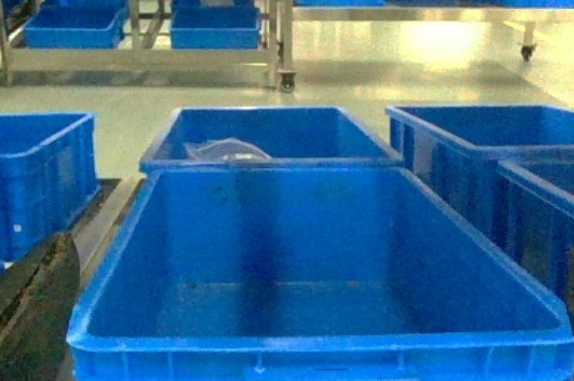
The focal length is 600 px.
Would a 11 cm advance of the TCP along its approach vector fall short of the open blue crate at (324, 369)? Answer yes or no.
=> yes
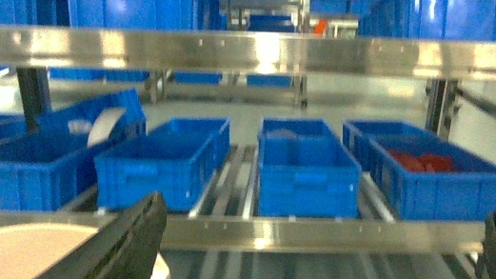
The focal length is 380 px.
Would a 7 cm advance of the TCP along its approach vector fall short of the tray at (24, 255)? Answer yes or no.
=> yes
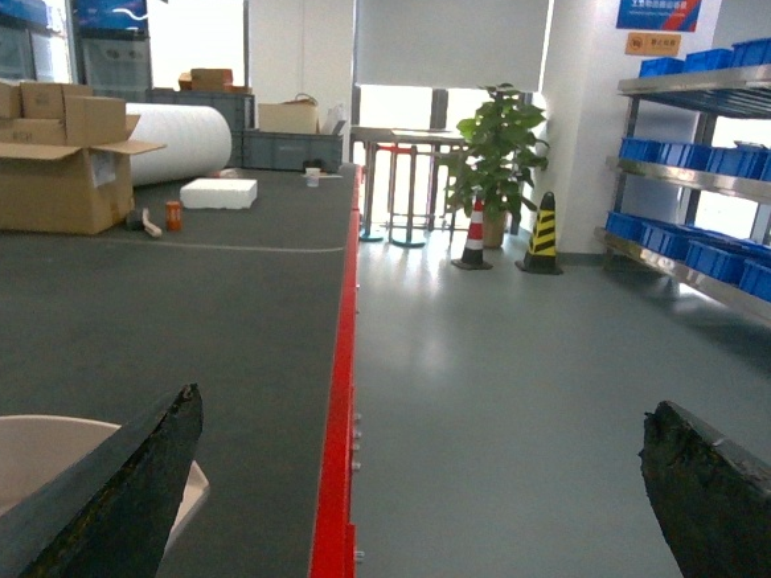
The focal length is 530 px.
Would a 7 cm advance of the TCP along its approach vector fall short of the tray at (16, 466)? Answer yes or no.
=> yes
